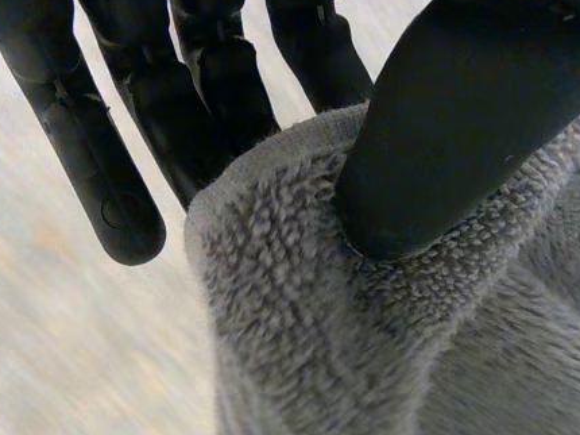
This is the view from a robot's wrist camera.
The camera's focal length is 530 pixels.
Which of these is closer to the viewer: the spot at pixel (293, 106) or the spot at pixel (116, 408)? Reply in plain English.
In this photo, of the spot at pixel (293, 106) and the spot at pixel (116, 408), the one closer to the camera is the spot at pixel (116, 408).
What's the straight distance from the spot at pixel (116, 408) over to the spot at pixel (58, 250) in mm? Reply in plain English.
Going straight from the spot at pixel (116, 408) to the spot at pixel (58, 250) covers 195 mm.
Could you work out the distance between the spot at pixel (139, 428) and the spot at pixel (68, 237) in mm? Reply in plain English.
The straight-line distance between the spot at pixel (139, 428) and the spot at pixel (68, 237) is 238 mm.
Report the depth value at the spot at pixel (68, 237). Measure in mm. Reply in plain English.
The distance between the lens and the spot at pixel (68, 237) is 606 mm.
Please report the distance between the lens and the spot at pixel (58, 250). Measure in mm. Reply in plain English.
The camera is separated from the spot at pixel (58, 250) by 602 mm.
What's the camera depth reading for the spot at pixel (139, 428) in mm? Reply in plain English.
The spot at pixel (139, 428) has a depth from the camera of 603 mm.
